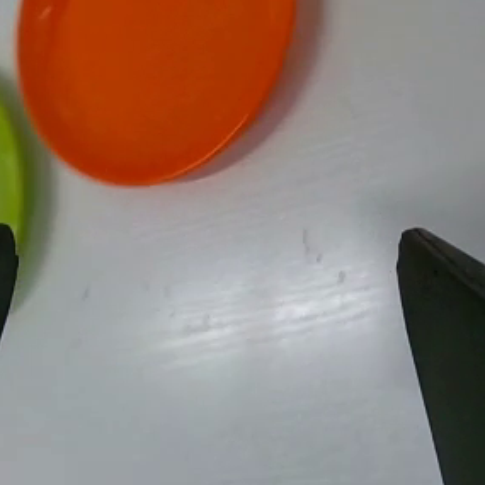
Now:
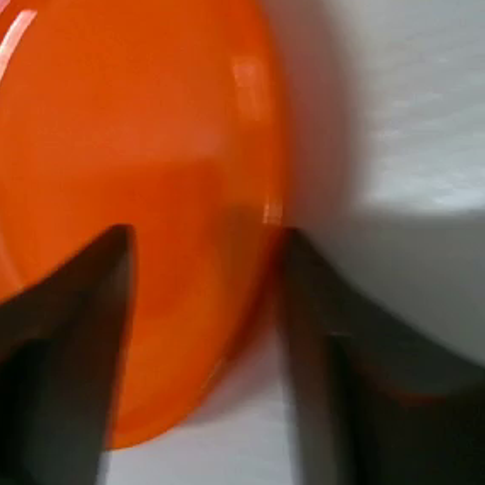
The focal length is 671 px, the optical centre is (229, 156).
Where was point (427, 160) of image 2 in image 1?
out of view
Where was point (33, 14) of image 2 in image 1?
out of view
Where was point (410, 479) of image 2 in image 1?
on the gripper
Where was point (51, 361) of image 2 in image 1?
on the gripper
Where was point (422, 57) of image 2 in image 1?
out of view
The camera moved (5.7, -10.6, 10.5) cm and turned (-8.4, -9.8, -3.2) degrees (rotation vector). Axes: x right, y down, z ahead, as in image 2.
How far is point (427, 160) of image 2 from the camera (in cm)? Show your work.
Match in image 1: out of view, so can't triangulate
Estimated depth: about 13.0 cm
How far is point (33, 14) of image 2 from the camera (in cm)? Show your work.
Match in image 1: out of view, so can't triangulate
Estimated depth: about 20.0 cm
